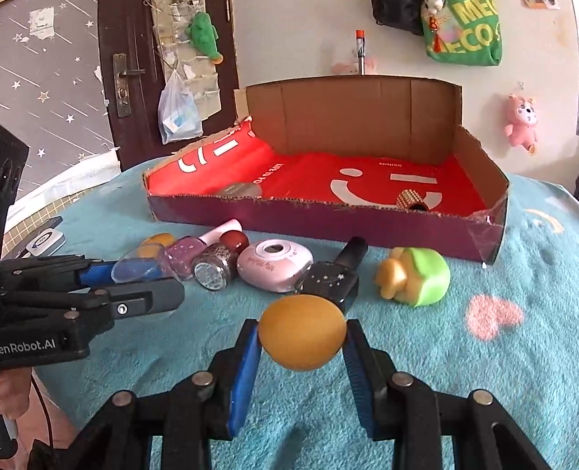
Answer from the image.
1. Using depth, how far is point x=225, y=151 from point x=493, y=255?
Roughly 38.7 centimeters
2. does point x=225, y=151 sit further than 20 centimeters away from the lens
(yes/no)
Yes
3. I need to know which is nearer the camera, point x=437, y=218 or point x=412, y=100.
Point x=437, y=218
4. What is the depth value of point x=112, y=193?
Roughly 47.1 centimeters
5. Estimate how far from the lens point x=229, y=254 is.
Roughly 20.0 centimeters
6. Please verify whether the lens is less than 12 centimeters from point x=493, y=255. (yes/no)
No
